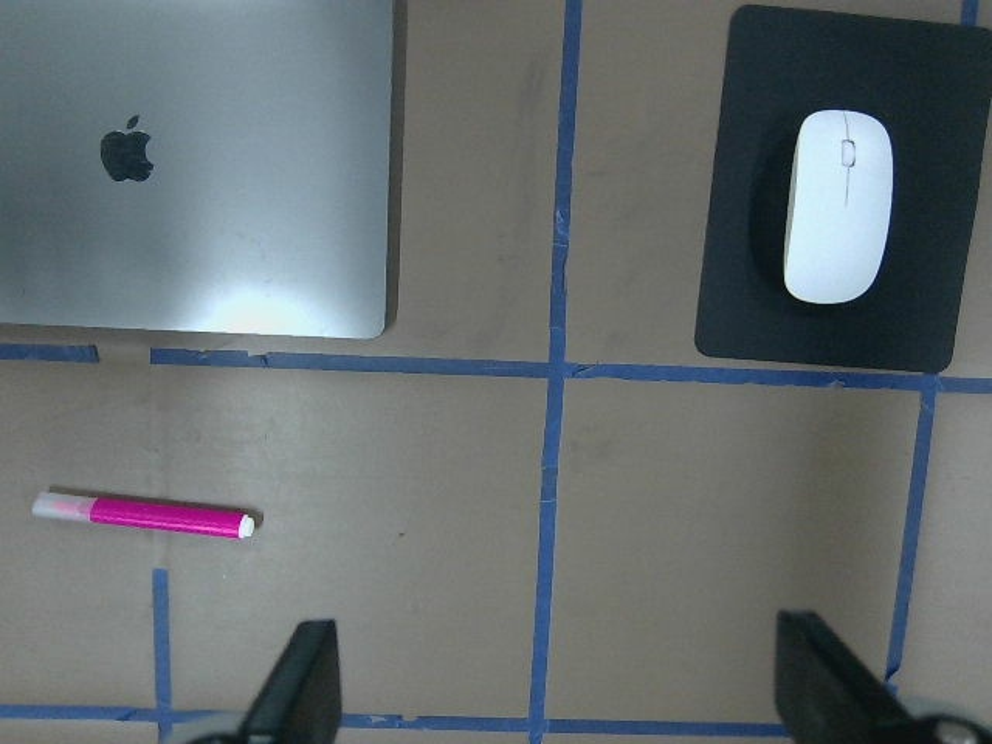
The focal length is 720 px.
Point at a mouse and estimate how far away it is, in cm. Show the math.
Location: (839, 205)
Edge pixels: (830, 303), (849, 112)
Span in the image = sqrt((849 - 830)^2 + (303 - 112)^2) = 192 px
True span ≈ 11.0 cm
Distance from the camera = focal length * true span / span in the image = 720 * 11.0 / 192 = 41.2 cm
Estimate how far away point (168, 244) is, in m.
0.425
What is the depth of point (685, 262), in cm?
44.1
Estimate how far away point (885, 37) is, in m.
0.425
